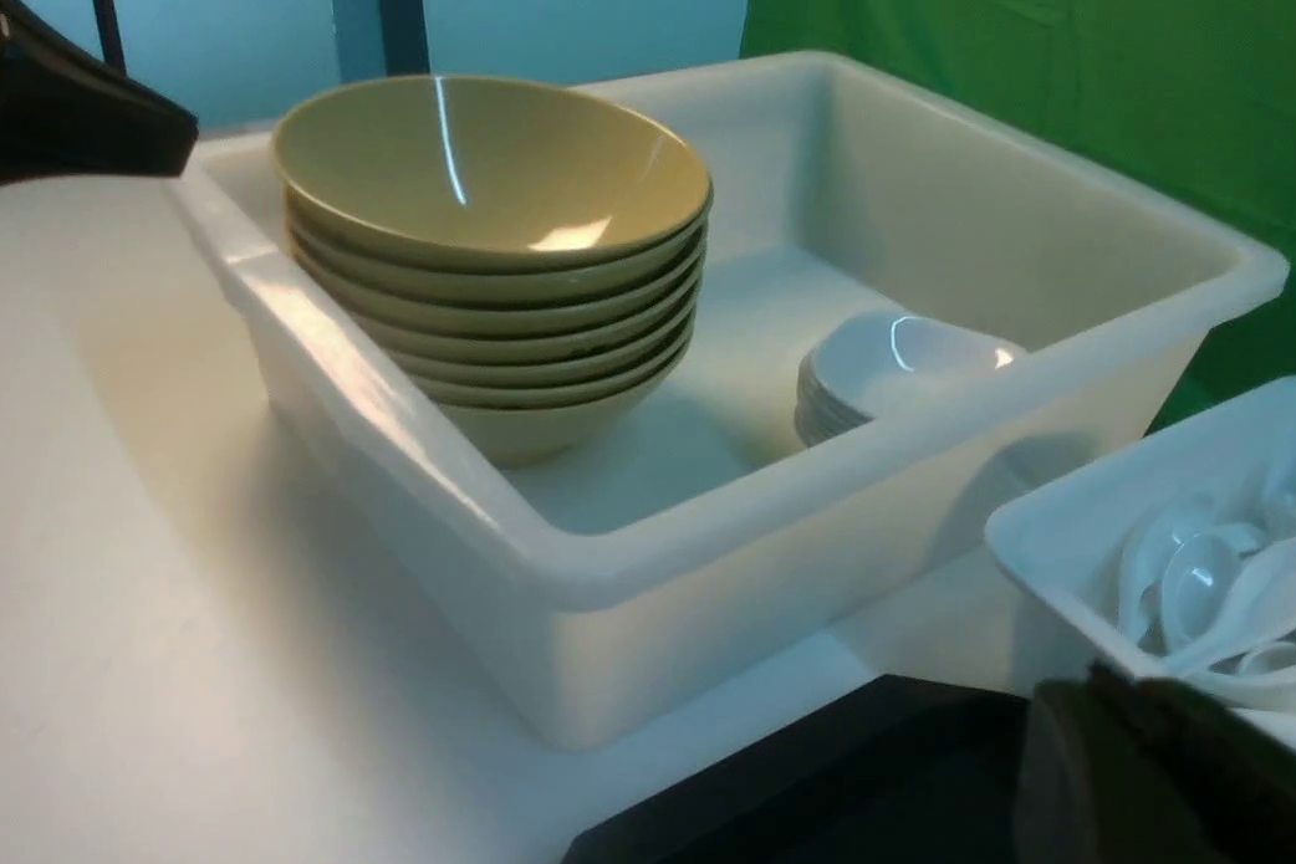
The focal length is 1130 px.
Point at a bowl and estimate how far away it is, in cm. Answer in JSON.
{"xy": [485, 175], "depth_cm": 67.8}
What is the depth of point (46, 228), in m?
0.852
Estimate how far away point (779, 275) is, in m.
0.883
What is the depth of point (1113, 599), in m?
0.571
